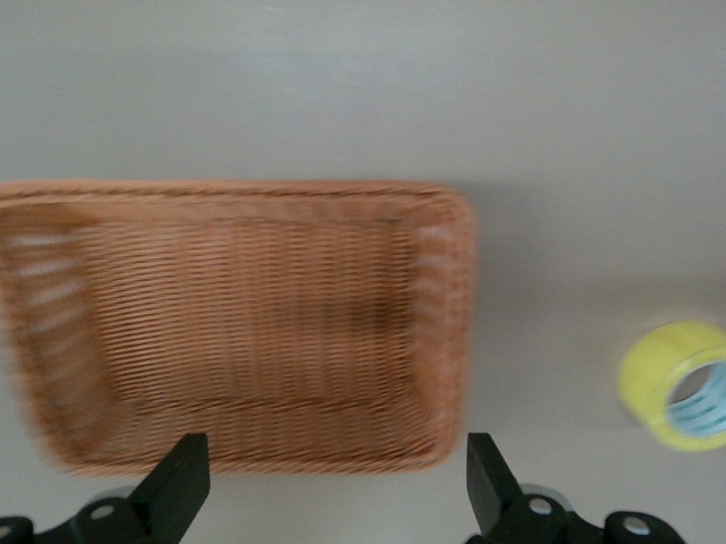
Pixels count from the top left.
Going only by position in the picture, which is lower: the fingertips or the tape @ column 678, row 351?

The fingertips.

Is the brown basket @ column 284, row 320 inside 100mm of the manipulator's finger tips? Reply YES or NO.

NO.

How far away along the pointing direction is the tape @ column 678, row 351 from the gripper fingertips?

211mm.

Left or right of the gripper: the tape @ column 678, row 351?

Right.

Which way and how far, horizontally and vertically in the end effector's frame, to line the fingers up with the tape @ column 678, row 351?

Right: 280mm, then down: 21mm.

